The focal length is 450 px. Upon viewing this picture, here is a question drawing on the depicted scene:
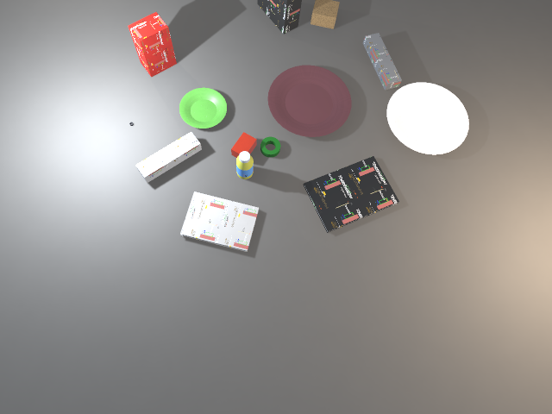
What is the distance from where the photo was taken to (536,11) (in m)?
1.571

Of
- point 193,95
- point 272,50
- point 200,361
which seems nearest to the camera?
point 200,361

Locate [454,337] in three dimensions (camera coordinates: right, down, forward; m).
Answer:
(0.466, 0.340, 1.163)

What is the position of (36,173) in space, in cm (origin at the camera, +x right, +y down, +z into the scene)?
(-67.1, -9.3, 125.1)

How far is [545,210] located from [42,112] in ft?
4.938

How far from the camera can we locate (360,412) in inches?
42.79

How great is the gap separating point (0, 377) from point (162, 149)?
689mm

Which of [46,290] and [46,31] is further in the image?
[46,31]

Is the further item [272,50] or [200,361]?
[272,50]

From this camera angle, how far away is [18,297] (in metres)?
1.133

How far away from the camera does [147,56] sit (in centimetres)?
129.9

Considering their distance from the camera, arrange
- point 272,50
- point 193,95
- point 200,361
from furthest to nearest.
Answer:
1. point 272,50
2. point 193,95
3. point 200,361

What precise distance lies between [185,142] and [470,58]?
98.0cm

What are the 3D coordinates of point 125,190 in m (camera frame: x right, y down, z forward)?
(-0.421, -0.047, 1.250)

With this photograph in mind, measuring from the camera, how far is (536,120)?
1412 mm

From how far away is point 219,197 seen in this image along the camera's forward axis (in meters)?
1.244

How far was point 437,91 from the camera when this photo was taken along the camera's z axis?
4.624ft

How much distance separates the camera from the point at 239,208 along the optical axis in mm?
1236

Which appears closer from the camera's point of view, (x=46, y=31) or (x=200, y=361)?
(x=200, y=361)

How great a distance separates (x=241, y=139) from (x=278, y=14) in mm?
456

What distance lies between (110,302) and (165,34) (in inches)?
29.70

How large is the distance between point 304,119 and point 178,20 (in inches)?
21.37

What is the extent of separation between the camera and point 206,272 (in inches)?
46.60
